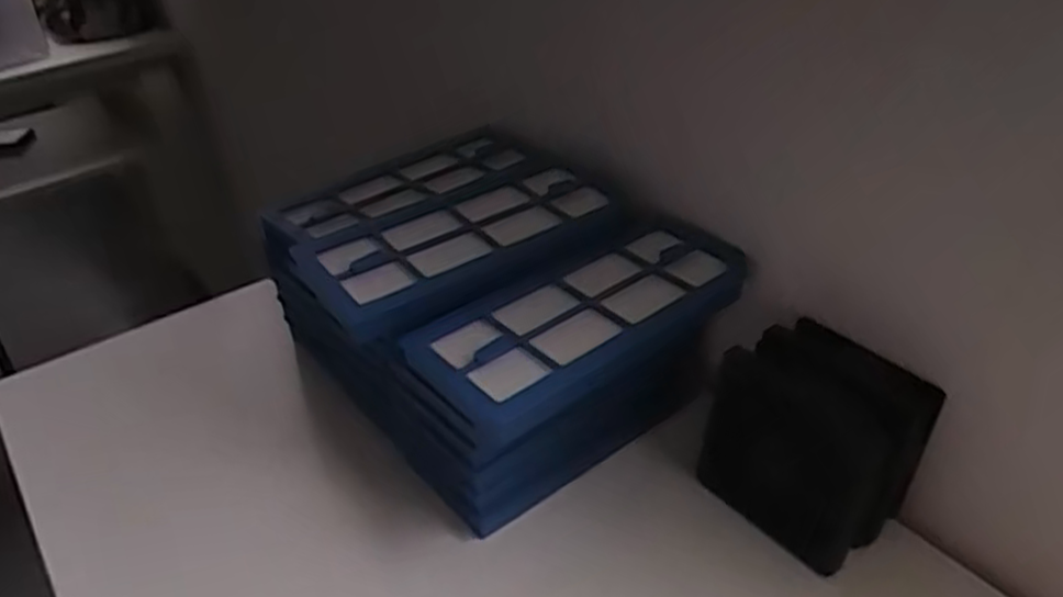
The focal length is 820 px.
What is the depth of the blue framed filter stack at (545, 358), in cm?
49.6
